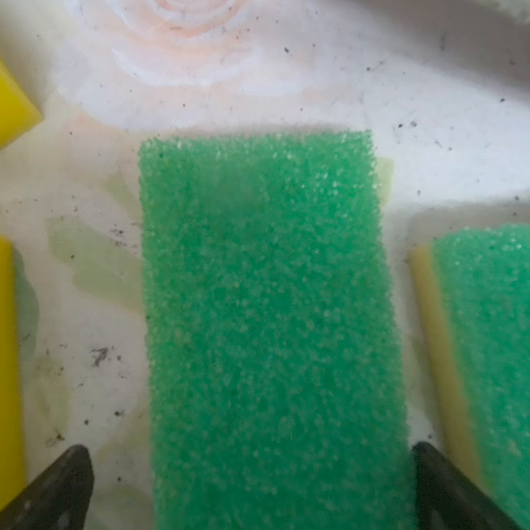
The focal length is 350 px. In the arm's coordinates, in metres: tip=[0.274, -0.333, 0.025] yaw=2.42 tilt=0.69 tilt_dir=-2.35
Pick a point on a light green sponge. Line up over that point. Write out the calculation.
Light green sponge: pixel (273, 355)
Where the gripper would land: (248, 470)
Offset right in the picture ≈ 0.006 m
Offset up in the picture ≈ 0.028 m
Picture right, in the arm's axes = (cos(yaw), sin(yaw)) = (cos(2.42), sin(2.42)) = (-0.751, 0.661)
Picture up, in the arm's axes = (-sin(yaw), cos(yaw)) = (-0.661, -0.751)
Move = offset right * picture right + offset up * picture up = 0.006 * (-0.751, 0.661) + 0.028 * (-0.661, -0.751) = (-0.023, -0.017) m
Target = tip + move = (0.274, -0.333) + (-0.023, -0.017) = (0.251, -0.350) m
Length of the move = sqrt((-0.023)^2 + (-0.017)^2) = 0.029 m
Lined up before moving (within 0.02 m)? 0.029 >= 0.02, so no
